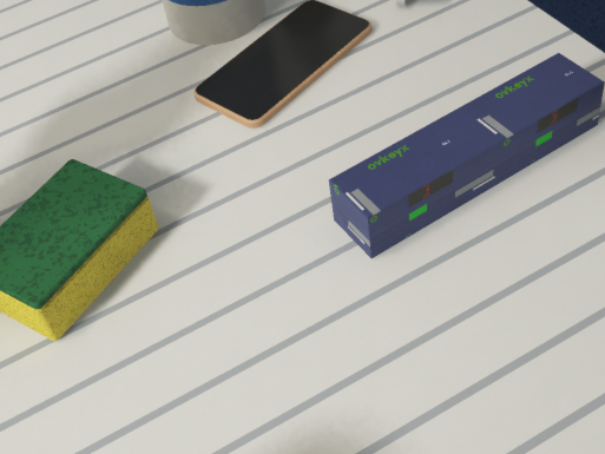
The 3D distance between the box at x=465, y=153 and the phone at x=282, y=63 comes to 20 cm.
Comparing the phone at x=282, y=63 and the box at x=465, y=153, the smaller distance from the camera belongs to the box.
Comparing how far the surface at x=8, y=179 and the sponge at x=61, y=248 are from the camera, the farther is the surface at x=8, y=179.
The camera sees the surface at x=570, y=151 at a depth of 63 cm.
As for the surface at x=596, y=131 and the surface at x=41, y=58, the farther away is the surface at x=41, y=58.
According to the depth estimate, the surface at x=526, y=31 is 73 cm from the camera.
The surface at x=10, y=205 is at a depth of 66 cm.
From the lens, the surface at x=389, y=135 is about 66 cm away.
